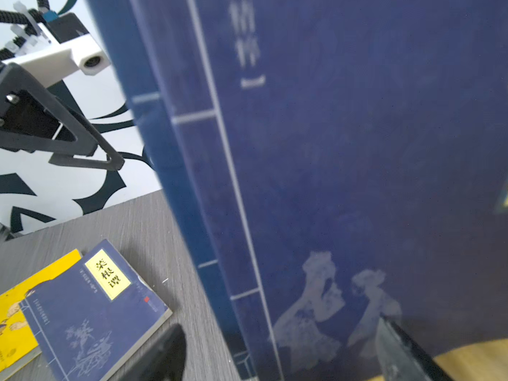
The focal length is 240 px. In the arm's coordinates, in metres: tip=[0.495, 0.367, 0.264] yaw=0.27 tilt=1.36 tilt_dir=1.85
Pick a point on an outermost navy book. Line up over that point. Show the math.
Outermost navy book: at (364, 141)
Spot straight below the gripper: (280, 330)
Error right in the picture ≈ 0.025 m
Error up in the picture ≈ 0.010 m
Picture right, in the arm's axes = (cos(yaw), sin(yaw)) = (cos(0.27), sin(0.27)) = (0.964, 0.267)
Picture up, in the arm's axes = (-sin(yaw), cos(yaw)) = (-0.267, 0.964)
Move = error right × picture right + error up × picture up = 0.025 × (0.964, 0.267) + 0.010 × (-0.267, 0.964) = (0.021, 0.016) m
Target = tip + move = (0.495, 0.367) + (0.021, 0.016) = (0.516, 0.383) m
Distance to move = √(0.021² + 0.016²) = 0.026 m
Lined up before the move (within 0.02 m)? 0.026 ≥ 0.02, so no
